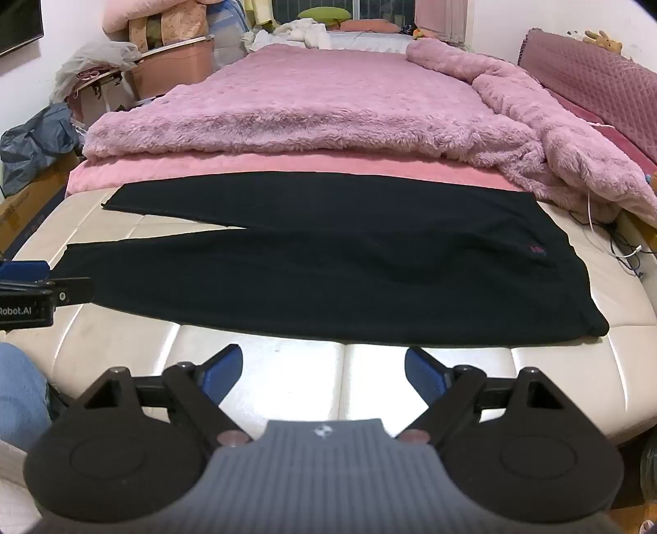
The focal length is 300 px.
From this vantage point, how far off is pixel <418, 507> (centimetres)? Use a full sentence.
In camera coordinates, pixel <418, 507> has a depth of 3.8 centimetres.
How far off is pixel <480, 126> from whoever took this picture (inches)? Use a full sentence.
Pixel <480, 126> appears at a camera distance of 21.6 inches.
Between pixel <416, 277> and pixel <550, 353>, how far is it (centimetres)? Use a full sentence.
The estimated distance from pixel <416, 277> to pixel <550, 353> is 20.9 centimetres.
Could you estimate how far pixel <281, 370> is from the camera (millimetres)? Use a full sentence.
The distance from the camera to pixel <281, 370> is 314 millimetres.
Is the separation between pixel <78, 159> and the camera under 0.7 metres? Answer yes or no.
No
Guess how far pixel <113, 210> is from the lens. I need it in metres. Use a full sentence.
Measured from the camera, pixel <113, 210> is 0.549 metres away.
